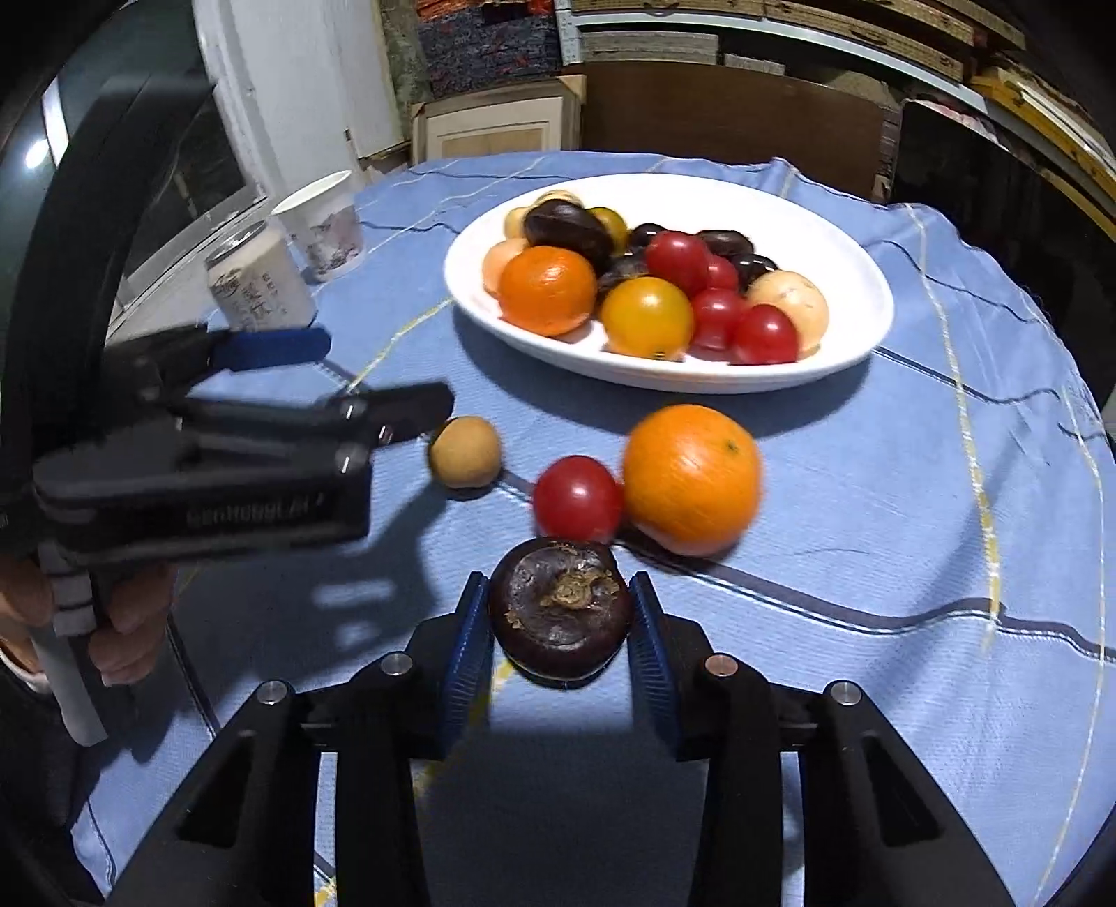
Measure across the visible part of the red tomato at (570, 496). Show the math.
Physical size ≈ 2.8 cm
Edges: (533, 494), (622, 501)
Size in pixels = sqrt((622 - 533)^2 + (501 - 494)^2) = 89 px
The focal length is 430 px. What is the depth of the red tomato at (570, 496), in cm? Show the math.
Distance = focal length * physical size / size in pixels = 430 * 2.8 / 89 = 13.5 cm
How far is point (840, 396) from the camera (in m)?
0.174
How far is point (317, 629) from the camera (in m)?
0.137
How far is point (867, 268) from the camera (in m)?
0.186
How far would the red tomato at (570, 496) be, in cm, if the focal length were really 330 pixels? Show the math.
Distance = focal length * physical size / size in pixels = 330 * 2.8 / 89 = 10.4 cm
